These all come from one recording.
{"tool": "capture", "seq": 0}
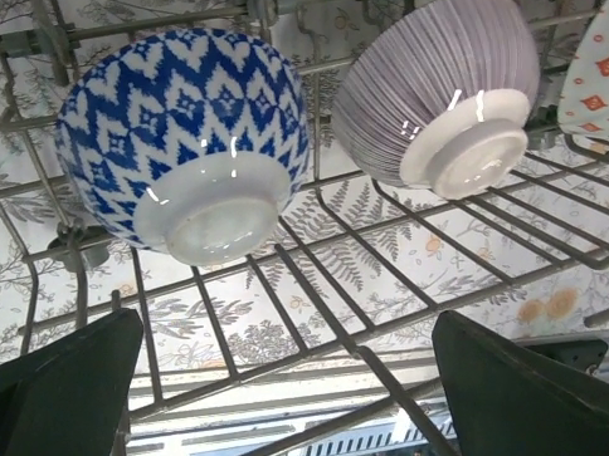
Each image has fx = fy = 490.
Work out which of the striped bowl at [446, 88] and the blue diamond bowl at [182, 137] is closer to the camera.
the blue diamond bowl
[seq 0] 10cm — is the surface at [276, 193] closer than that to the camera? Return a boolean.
false
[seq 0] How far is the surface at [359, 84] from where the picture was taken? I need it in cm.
22.6cm
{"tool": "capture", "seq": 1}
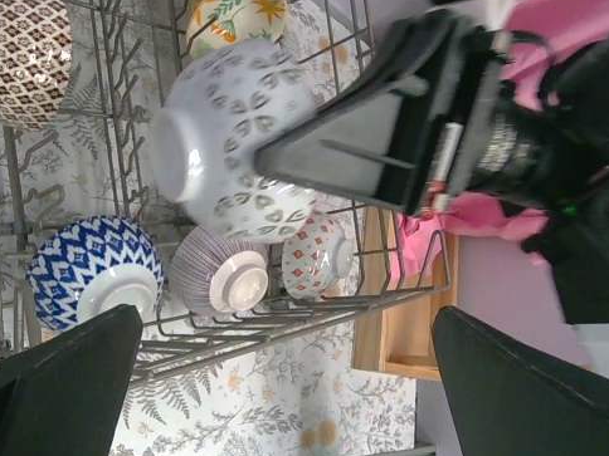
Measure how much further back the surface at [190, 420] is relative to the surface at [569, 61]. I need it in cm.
26.1cm
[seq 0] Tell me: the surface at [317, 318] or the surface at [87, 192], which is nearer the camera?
the surface at [87, 192]
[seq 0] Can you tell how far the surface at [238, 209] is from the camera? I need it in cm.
19.7cm
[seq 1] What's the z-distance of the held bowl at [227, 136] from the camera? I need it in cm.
23.6cm
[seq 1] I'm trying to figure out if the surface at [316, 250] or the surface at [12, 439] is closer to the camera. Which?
the surface at [12, 439]
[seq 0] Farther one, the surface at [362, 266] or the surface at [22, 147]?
the surface at [362, 266]
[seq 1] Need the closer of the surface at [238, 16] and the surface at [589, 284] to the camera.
the surface at [589, 284]
